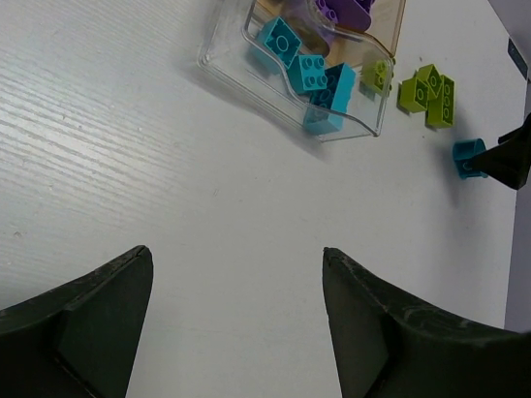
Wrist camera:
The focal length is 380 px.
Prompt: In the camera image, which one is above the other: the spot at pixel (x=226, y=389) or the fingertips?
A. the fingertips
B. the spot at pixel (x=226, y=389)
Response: A

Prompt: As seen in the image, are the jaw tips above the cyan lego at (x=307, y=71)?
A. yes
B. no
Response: B

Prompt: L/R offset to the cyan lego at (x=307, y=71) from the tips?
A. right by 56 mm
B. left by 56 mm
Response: A

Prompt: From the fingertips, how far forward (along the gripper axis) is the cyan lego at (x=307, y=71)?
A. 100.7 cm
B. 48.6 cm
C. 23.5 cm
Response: C

